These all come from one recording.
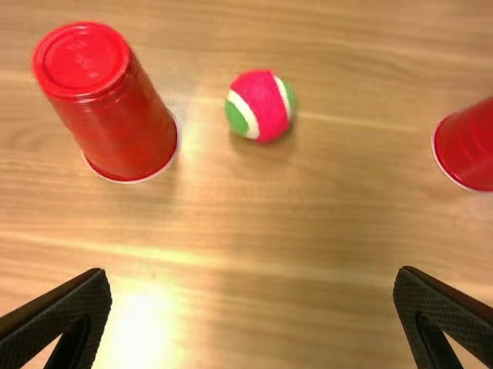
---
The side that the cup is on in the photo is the left.
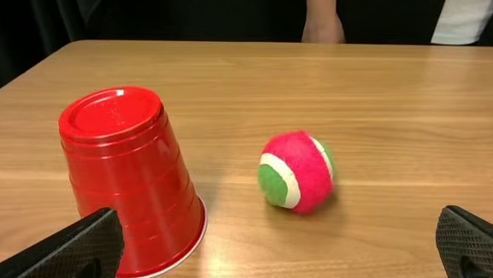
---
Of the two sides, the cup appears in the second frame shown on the left.
